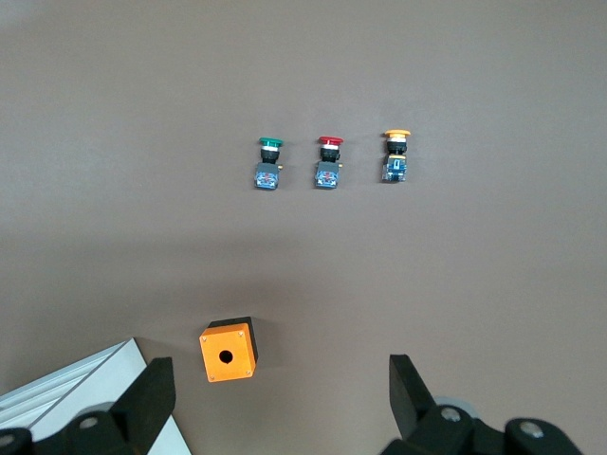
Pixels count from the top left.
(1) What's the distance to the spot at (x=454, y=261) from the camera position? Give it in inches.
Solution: 23.9
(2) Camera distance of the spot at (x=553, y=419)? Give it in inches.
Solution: 25.1
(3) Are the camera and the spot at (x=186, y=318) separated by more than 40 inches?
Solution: no
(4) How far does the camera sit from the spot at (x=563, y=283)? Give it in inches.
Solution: 23.8
